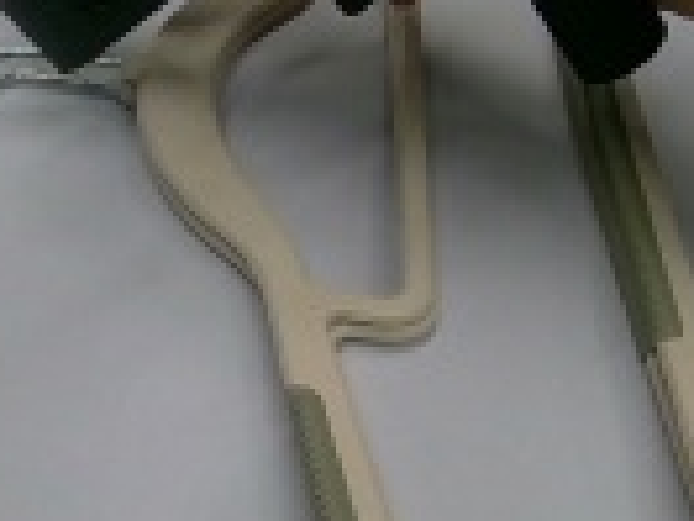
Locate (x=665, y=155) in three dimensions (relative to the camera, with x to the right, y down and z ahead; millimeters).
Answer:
(80, -26, 307)

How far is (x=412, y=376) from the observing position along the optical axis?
0.23 metres

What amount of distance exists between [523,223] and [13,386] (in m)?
0.13

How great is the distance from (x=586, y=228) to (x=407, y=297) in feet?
0.19

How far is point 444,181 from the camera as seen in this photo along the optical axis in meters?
0.28

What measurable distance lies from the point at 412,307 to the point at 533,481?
0.150 ft

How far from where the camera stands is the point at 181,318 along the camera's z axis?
23.5cm

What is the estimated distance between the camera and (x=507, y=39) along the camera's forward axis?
1.110 ft

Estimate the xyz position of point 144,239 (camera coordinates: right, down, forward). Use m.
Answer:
(-0.045, -0.005, 0.251)

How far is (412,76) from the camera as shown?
12.18 inches

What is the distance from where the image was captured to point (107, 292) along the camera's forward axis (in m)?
0.24

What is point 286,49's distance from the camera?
316 mm

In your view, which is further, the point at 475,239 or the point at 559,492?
the point at 475,239

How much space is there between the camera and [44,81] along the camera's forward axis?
0.946 ft

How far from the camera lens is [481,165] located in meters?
0.29

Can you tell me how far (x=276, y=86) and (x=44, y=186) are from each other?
0.07 m

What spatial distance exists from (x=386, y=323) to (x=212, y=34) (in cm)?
10.5

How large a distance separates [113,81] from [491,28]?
0.378 feet

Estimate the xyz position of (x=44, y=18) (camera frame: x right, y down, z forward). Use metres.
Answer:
(-0.072, -0.057, 0.267)
